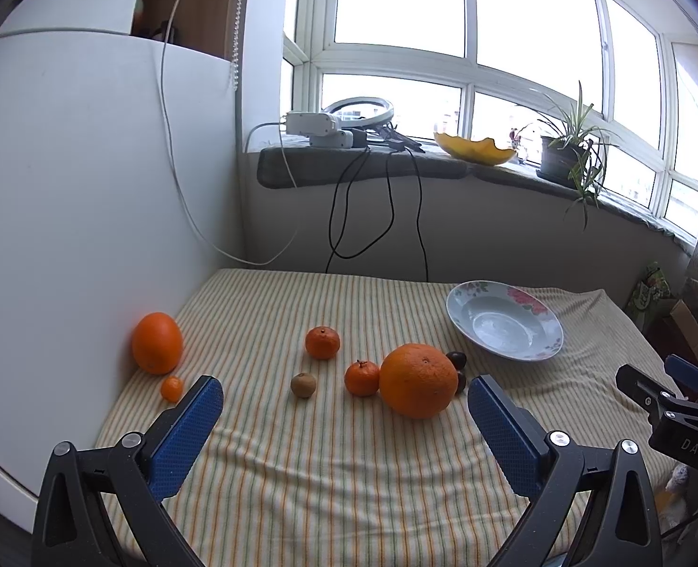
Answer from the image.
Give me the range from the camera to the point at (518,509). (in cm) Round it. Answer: It's about 16 cm away.
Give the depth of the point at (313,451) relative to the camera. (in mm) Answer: The depth is 219 mm.
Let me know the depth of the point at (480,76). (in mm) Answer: Roughly 958 mm from the viewpoint.
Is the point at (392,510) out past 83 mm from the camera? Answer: yes
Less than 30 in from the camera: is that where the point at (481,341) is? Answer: yes
